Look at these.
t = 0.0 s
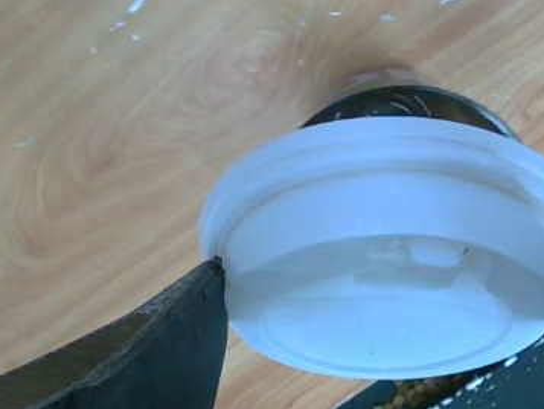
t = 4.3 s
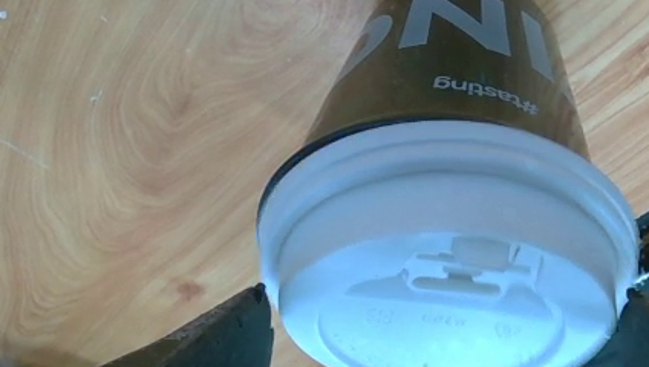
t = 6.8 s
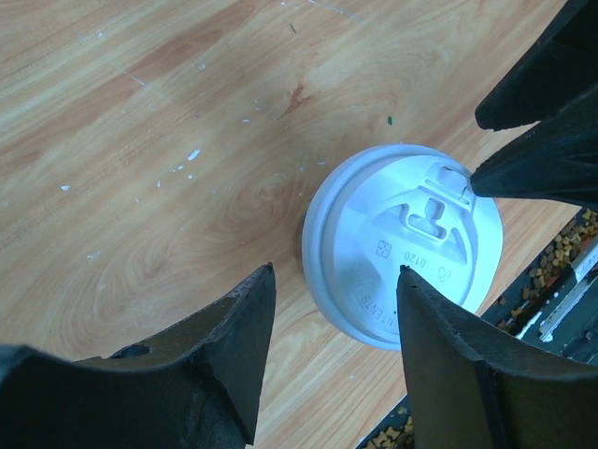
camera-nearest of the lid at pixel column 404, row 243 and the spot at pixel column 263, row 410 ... the lid at pixel column 404, row 243
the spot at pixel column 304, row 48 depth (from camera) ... 0.268 metres
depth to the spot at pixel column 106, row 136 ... 0.241 metres
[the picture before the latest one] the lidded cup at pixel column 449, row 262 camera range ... 0.123 metres
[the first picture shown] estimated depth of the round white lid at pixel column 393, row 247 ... 0.118 metres
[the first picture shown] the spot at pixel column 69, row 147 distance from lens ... 0.306 metres
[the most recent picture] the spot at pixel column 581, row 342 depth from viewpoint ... 0.306 metres
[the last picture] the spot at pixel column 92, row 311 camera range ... 0.235 metres
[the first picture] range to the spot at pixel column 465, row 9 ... 0.265 metres
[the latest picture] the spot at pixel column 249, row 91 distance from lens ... 0.259 metres
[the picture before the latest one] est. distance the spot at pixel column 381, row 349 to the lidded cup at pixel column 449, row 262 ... 0.034 metres
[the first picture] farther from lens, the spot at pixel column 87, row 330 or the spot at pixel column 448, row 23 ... the spot at pixel column 87, row 330
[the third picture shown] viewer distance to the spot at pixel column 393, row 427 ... 0.287 metres
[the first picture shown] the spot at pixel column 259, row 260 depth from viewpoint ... 0.129 metres
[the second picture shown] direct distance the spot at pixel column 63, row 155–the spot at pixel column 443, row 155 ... 0.225 metres
